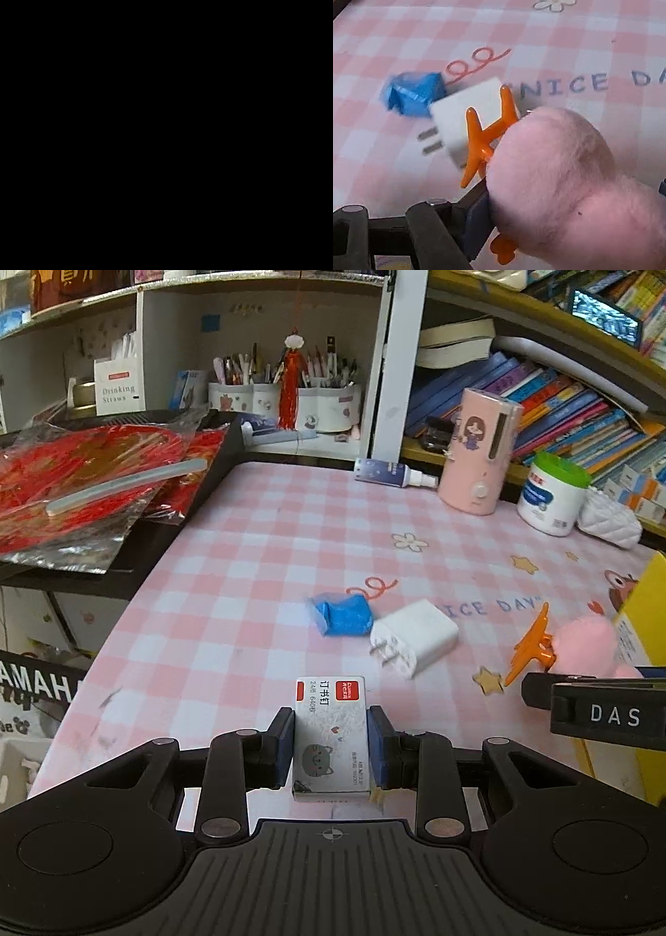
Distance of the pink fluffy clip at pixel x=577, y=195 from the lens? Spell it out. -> one hundred fourteen millimetres
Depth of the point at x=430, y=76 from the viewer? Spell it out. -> two hundred eighty millimetres
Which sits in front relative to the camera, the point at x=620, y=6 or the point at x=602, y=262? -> the point at x=602, y=262
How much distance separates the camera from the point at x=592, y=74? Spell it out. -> two hundred eighty-one millimetres
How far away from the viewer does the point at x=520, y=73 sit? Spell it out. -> two hundred ninety-six millimetres
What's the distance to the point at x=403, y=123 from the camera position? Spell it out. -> two hundred eighty-eight millimetres
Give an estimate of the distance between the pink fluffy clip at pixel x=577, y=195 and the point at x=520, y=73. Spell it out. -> one hundred ninety-three millimetres
